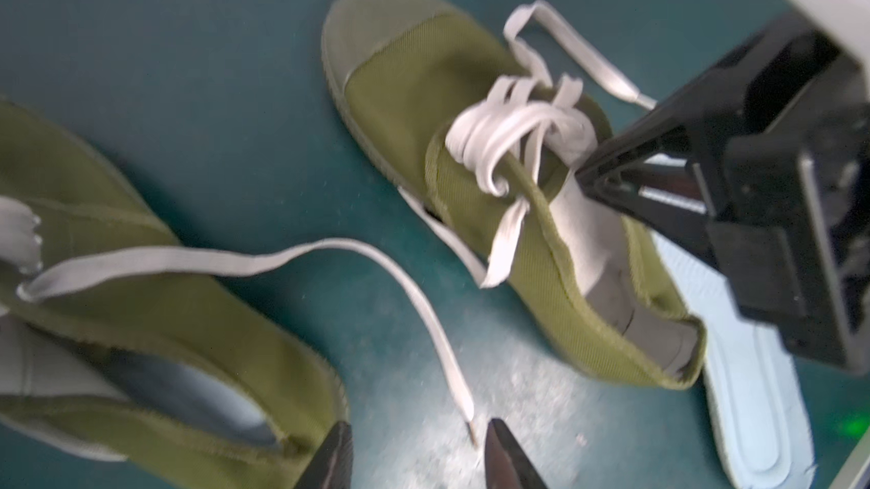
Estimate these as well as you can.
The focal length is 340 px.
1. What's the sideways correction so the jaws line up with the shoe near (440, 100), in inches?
Right by 0.5 in.
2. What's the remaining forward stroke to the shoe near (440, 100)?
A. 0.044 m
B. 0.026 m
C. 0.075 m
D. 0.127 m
D.
